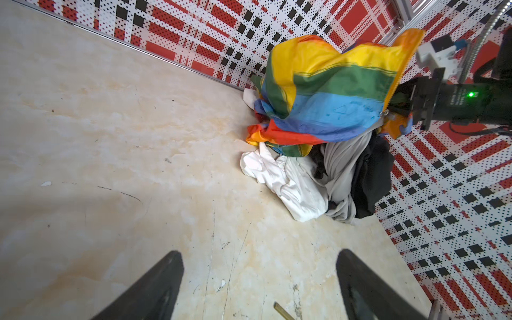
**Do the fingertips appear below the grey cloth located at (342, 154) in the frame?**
yes

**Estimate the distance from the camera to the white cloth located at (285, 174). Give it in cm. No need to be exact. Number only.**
43

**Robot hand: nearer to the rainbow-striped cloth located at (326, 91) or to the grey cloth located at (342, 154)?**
rainbow-striped cloth

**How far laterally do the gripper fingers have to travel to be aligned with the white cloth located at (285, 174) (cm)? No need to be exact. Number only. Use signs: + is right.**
7

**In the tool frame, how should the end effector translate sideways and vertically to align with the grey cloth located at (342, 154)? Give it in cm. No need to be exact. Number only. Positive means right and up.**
19, -9

